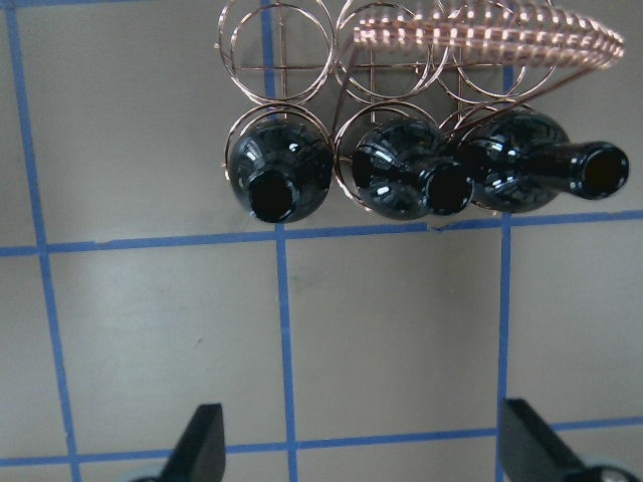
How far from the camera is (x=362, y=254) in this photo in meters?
0.486

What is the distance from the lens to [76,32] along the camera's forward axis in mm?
440

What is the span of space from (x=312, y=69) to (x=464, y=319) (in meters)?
0.304

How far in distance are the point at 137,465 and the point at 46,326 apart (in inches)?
7.27

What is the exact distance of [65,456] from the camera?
0.516m

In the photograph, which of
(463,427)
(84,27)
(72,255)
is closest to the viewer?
(84,27)

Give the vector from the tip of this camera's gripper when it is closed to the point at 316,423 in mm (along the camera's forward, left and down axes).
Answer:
(357, 22, 146)

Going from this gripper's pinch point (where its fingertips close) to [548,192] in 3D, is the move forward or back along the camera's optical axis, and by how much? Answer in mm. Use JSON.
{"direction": "forward", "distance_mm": 137}

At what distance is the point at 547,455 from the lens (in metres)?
0.114

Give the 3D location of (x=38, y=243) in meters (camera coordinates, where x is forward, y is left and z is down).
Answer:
(0.474, 0.296, 0.006)

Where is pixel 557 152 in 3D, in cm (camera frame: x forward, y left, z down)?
(25.9, -12.8, -4.8)

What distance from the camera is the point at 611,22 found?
45.2 centimetres

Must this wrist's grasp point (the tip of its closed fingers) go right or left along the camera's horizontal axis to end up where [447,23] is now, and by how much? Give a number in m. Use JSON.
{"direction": "right", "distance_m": 0.031}

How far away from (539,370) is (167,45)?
1.689 feet

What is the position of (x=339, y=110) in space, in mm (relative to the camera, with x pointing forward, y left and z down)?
(456, -11, -125)

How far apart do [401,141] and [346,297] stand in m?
0.228

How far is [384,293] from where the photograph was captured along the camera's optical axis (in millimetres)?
494

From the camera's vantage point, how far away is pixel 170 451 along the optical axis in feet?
1.701

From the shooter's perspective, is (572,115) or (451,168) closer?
(451,168)

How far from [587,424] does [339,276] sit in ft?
1.097

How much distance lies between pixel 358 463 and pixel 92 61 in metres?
0.506

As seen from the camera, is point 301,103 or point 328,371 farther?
point 328,371

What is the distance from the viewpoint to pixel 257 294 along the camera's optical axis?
0.490 metres

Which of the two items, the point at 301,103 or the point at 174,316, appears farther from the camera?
the point at 174,316

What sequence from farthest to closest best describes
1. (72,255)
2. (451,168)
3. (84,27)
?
(72,255)
(84,27)
(451,168)

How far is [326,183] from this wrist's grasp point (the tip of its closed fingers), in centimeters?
17.3

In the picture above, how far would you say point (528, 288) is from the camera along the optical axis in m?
0.498
